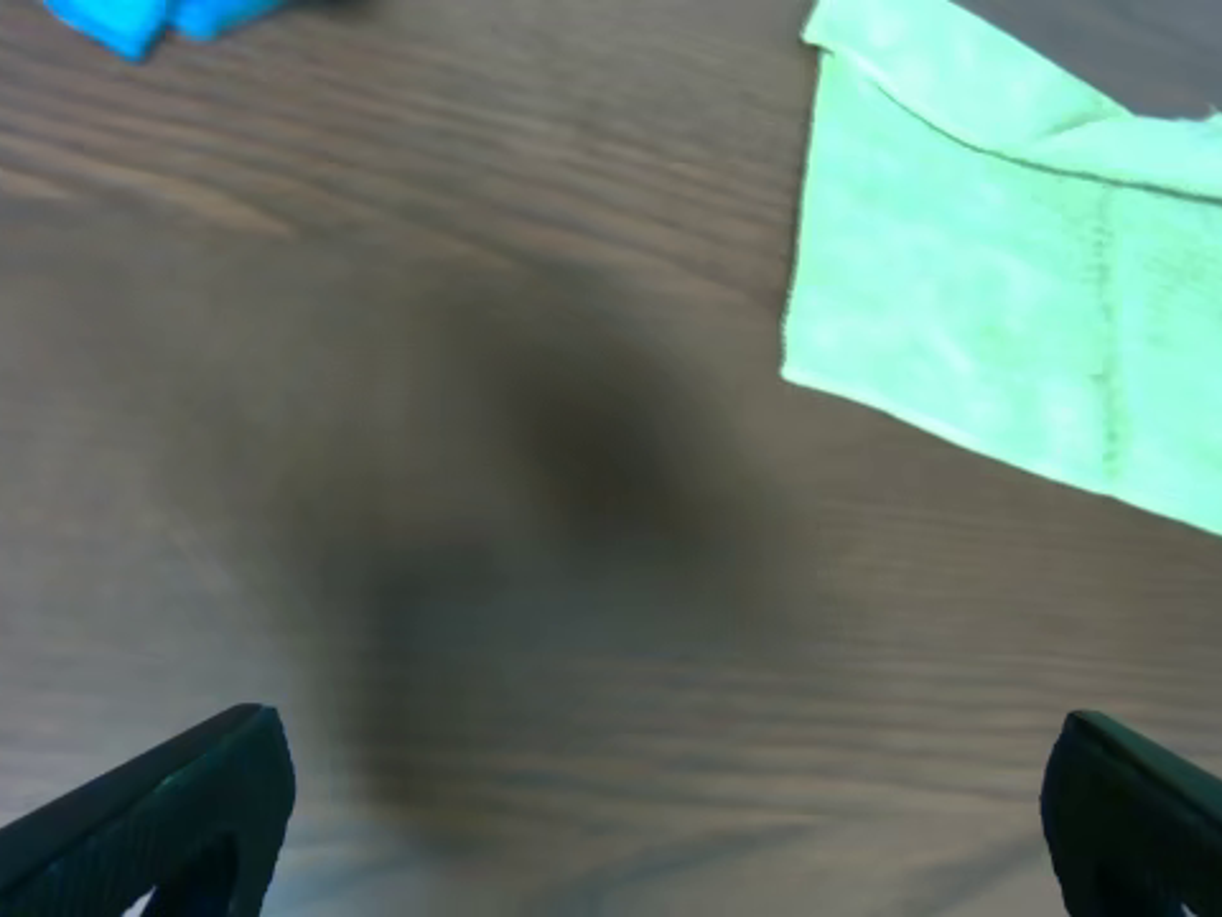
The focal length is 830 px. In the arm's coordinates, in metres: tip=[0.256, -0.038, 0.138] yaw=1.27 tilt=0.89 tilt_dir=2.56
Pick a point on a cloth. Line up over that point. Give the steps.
Cloth: at (1075, 258)
Spot straight below the gripper: (480, 778)
Error right in the picture ≈ 0.251 m
Error up in the picture ≈ 0.227 m
Picture right, in the arm's axes = (cos(yaw), sin(yaw)) = (cos(1.27), sin(1.27)) = (0.296, 0.955)
Picture up, in the arm's axes = (-sin(yaw), cos(yaw)) = (-0.955, 0.296)
Move = error right × picture right + error up × picture up = 0.251 × (0.296, 0.955) + 0.227 × (-0.955, 0.296) = (-0.142, 0.307) m
Goal = tip + move = (0.256, -0.038) + (-0.142, 0.307) = (0.114, 0.269) m
Distance to move = √((-0.142)² + 0.307²) = 0.338 m
Lined up to begin with (within 0.02 m)? 0.338 ≥ 0.02, so no
